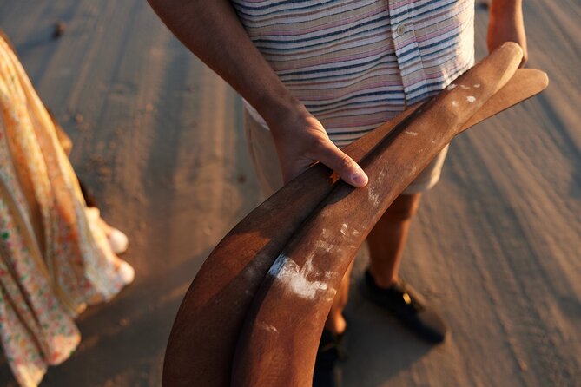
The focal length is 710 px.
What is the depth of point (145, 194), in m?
2.332
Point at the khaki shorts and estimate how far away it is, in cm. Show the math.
Position in the image: (273, 170)
Endpoints: (249, 151), (439, 179)
Size in the image = sqrt((439 - 249)^2 + (179 - 151)^2) = 192 px
Physical size: about 42.2 cm
Distance = focal length * physical size / size in the image = 710 * 42.2 / 192 = 156.1 cm
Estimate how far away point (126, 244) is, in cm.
214.8
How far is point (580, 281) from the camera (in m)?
1.944
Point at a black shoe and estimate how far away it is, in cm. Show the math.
Position in the image: (406, 308)
Endpoints: (365, 278), (445, 336)
Size in the image = sqrt((445 - 365)^2 + (336 - 278)^2) = 99 px
Physical size: about 26.1 cm
Distance = focal length * physical size / size in the image = 710 * 26.1 / 99 = 187.2 cm
